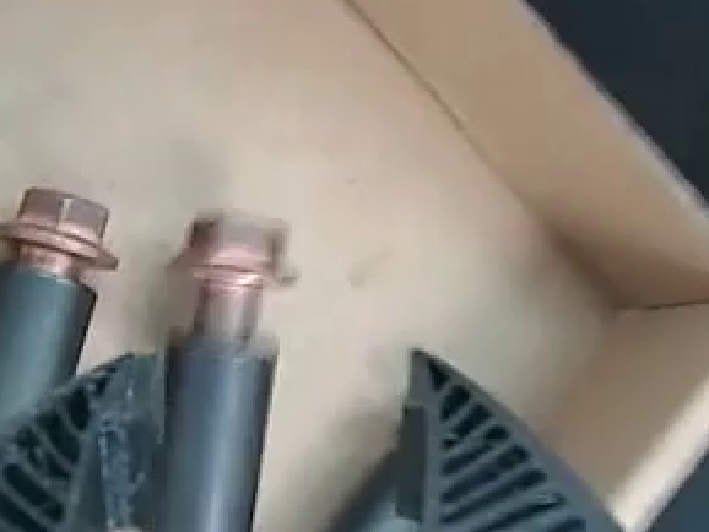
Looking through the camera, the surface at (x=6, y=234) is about 18.1 cm away.
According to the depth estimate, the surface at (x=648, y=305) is 22.7 cm from the camera.
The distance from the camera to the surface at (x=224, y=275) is 19.2 cm.
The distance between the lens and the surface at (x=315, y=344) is 21.1 cm.
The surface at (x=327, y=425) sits 21.0 cm from the camera.
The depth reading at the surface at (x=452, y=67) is 21.6 cm.
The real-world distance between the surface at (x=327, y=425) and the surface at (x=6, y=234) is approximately 6.9 cm.
